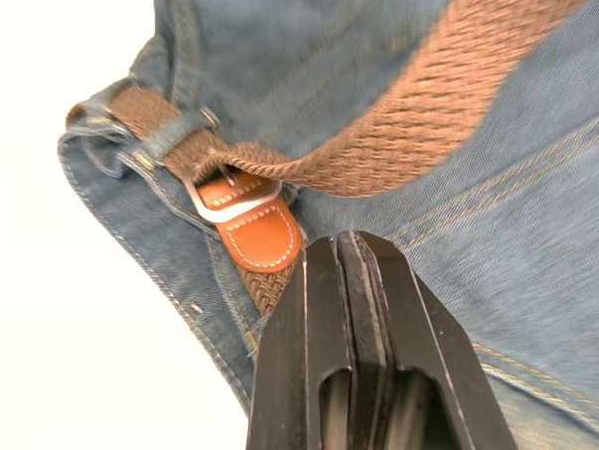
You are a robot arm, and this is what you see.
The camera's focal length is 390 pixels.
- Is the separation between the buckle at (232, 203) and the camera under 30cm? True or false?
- true
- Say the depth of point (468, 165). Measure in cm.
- Approximately 12.4cm.
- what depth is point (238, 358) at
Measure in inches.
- Roughly 4.6in from the viewpoint.
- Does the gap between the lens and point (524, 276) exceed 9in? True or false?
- false
